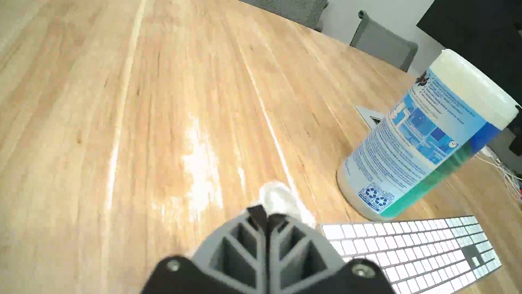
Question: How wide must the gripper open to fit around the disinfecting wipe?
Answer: 9.5 centimeters

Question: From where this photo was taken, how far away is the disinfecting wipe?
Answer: 24.5 centimeters

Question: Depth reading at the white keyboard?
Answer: 33.3 centimeters

